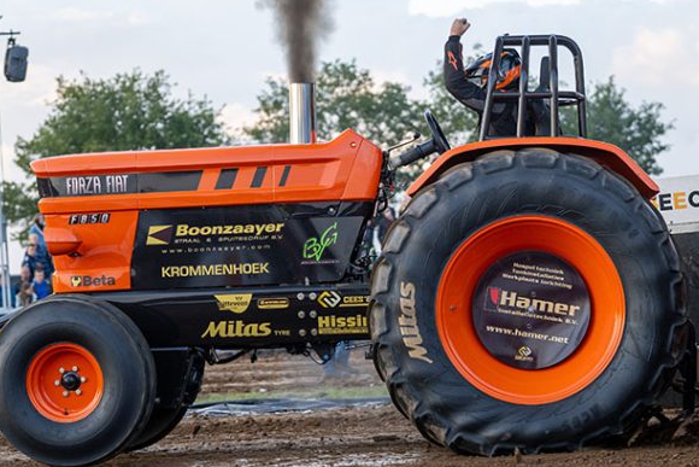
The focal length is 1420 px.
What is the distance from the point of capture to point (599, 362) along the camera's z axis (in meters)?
7.26

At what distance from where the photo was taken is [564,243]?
734 cm

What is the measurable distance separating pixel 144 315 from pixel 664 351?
289cm

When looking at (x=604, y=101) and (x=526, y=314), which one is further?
(x=604, y=101)

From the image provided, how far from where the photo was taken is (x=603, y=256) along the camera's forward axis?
725cm

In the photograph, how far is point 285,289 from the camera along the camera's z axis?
7900 millimetres

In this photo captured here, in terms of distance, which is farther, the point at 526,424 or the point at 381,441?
the point at 381,441

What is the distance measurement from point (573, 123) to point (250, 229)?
200 centimetres

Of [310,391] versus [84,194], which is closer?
[84,194]

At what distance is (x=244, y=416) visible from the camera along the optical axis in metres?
10.5

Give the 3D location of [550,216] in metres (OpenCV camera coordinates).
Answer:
(1.03, -0.09, 7.24)

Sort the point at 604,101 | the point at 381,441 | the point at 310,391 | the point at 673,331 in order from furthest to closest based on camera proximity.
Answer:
the point at 604,101, the point at 310,391, the point at 381,441, the point at 673,331

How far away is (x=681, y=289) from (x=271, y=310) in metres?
2.23

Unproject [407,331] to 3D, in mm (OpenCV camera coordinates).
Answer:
(298, 497, 7220)

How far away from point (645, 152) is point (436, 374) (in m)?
49.9

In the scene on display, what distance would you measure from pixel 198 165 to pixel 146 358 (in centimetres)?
116

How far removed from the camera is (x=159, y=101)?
43.4 m

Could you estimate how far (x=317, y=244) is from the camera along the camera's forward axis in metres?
7.99

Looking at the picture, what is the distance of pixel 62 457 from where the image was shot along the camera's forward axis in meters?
7.78

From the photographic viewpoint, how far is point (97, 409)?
7.73 metres

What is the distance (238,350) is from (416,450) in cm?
117

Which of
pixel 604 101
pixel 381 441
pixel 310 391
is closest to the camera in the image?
pixel 381 441

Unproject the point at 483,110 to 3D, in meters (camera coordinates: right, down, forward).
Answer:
(0.74, -0.68, 7.85)
